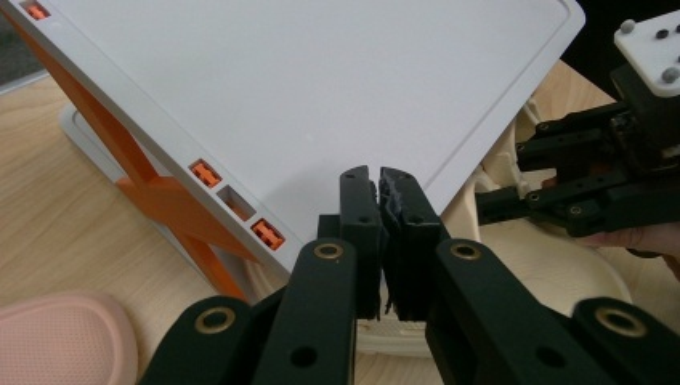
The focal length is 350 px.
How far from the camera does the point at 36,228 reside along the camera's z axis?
24.1 centimetres

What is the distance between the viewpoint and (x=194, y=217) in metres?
0.145

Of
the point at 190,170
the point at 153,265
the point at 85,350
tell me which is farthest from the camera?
the point at 153,265

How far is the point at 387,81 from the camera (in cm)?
14.2

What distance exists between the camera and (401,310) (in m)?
0.084

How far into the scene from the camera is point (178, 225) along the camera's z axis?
0.573ft

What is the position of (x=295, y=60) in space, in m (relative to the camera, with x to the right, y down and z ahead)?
(-0.017, -0.051, 0.134)

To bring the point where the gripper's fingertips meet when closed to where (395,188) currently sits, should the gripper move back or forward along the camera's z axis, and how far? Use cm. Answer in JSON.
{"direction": "back", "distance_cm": 2.4}

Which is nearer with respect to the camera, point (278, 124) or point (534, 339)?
point (534, 339)

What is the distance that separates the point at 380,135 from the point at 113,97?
8.9cm

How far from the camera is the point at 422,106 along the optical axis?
0.140 metres

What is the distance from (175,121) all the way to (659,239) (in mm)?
259

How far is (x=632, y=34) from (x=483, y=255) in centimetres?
18.1

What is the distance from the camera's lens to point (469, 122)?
143 mm

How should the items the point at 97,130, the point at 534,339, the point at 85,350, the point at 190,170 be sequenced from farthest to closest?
the point at 85,350
the point at 97,130
the point at 190,170
the point at 534,339

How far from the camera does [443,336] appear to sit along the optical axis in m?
0.075

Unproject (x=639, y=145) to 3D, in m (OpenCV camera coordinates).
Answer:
(0.167, -0.027, 0.192)

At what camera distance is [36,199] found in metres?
0.249

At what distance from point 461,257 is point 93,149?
0.963 ft

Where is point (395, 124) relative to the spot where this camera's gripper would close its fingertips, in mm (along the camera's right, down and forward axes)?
(11, -34, 19)

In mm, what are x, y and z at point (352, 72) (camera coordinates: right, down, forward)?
(5, -48, 139)

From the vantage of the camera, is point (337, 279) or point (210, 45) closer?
point (337, 279)

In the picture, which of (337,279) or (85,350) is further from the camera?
(85,350)

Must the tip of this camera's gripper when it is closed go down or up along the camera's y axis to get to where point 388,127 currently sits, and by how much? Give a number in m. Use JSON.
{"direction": "up", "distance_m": 0.032}

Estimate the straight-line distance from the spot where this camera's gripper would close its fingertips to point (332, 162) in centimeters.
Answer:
2.2

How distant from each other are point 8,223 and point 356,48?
26.6 cm
